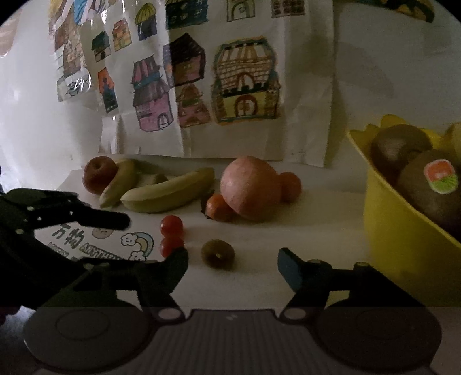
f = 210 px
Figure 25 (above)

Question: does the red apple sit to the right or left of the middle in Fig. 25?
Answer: Left

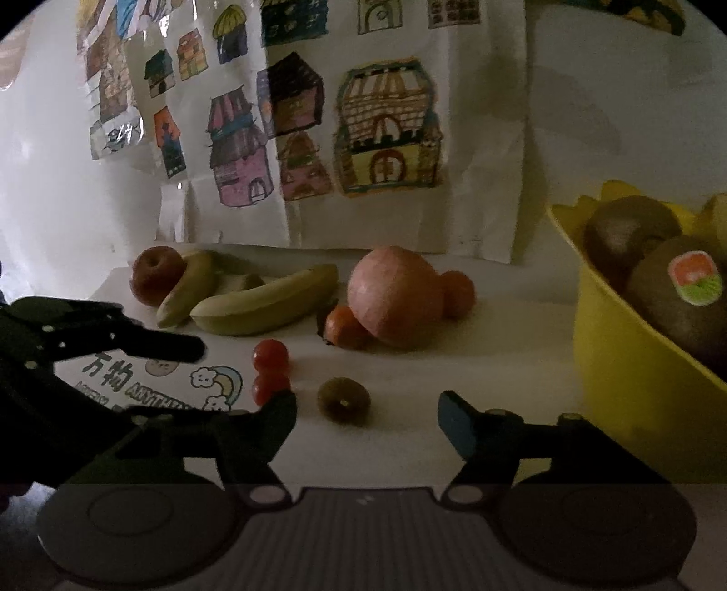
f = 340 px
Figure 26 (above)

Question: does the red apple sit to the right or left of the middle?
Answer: Left

